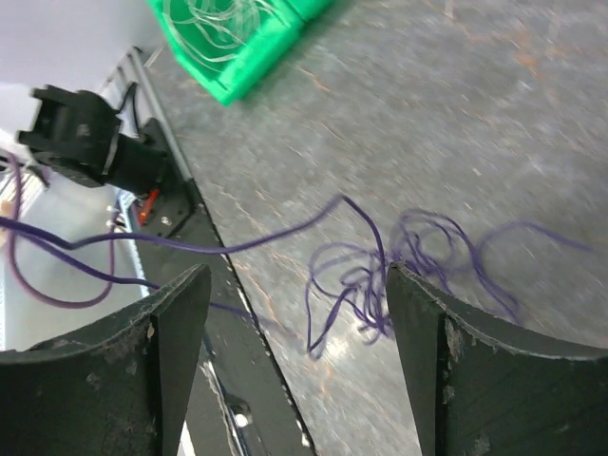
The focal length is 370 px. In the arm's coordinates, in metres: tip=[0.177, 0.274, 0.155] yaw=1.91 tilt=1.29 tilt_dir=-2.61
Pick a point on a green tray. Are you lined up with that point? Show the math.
Green tray: at (229, 80)
Where the gripper would land, going straight down: (410, 312)
Offset right in the image ≈ -0.153 m
Offset up in the image ≈ 0.250 m
Image right, in the arm's axes = (cos(yaw), sin(yaw)) = (cos(1.91), sin(1.91)) = (-0.333, 0.943)
Image up, in the arm's axes = (-sin(yaw), cos(yaw)) = (-0.943, -0.333)
Move = offset right × image right + offset up × image up = -0.153 × (-0.333, 0.943) + 0.250 × (-0.943, -0.333) = (-0.185, -0.228) m
Target = tip + move = (0.177, 0.274) + (-0.185, -0.228) = (-0.008, 0.046) m
Length of the move = √((-0.185)² + (-0.228)²) = 0.294 m
Lined up (within 0.02 m)? 0.294 ≥ 0.02, so no
